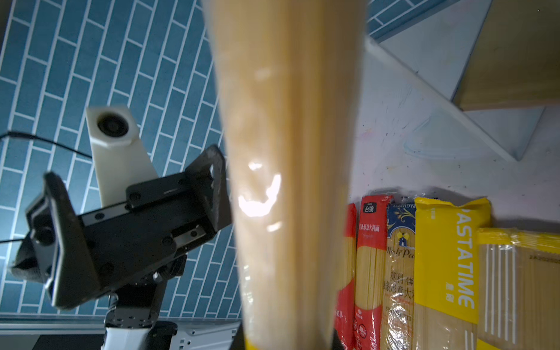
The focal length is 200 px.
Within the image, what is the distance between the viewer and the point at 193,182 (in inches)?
7.15

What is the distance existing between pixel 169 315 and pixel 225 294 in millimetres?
187

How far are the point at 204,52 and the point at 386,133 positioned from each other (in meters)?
0.534

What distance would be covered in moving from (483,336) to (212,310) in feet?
2.461

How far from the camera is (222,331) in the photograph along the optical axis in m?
0.418

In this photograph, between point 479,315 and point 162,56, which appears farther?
point 162,56

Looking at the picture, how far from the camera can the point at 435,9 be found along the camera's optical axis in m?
0.461

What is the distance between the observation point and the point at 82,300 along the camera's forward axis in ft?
0.376

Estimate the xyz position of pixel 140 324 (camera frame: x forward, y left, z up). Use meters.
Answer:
(0.233, 0.162, -0.163)

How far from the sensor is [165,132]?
0.587 m

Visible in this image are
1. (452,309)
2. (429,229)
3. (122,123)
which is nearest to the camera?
(122,123)

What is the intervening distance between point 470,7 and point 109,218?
636 millimetres

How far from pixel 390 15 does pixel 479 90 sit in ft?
1.586

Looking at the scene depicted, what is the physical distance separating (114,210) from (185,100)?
0.515 metres

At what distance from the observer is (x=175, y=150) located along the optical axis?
602 mm

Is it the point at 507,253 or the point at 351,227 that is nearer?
the point at 507,253

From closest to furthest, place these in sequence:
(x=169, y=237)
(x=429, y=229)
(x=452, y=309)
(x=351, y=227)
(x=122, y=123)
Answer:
(x=169, y=237), (x=122, y=123), (x=452, y=309), (x=429, y=229), (x=351, y=227)

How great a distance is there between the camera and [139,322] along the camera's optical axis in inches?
9.10

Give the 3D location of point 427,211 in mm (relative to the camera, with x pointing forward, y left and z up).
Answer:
(324, -238, -55)

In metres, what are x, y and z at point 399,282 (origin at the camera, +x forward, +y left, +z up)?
(0.332, -0.199, -0.168)

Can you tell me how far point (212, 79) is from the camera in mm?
609

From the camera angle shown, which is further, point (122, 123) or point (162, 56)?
point (162, 56)

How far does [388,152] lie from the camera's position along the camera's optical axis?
0.463 meters
